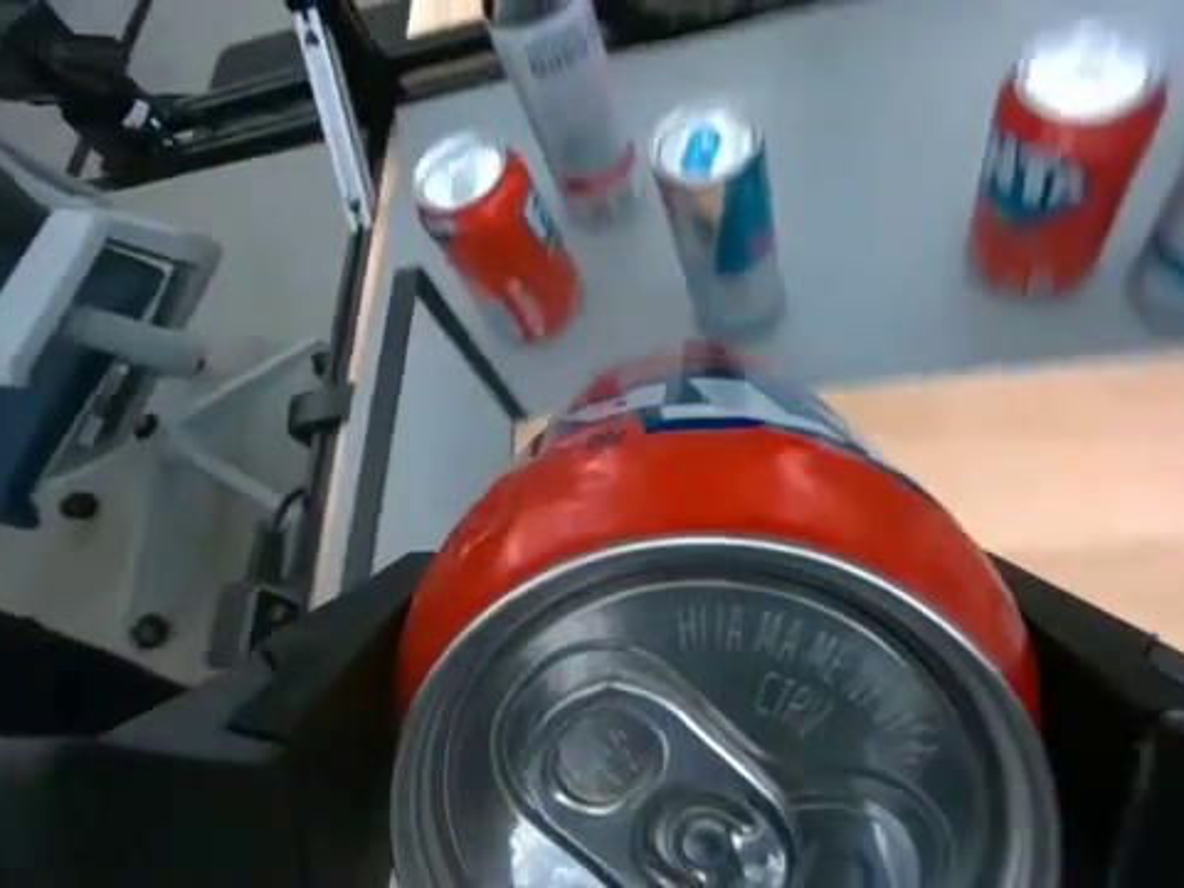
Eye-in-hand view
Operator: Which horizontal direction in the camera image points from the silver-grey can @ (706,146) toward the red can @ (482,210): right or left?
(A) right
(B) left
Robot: (B)
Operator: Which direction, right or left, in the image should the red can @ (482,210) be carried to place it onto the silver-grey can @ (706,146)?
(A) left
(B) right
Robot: (B)
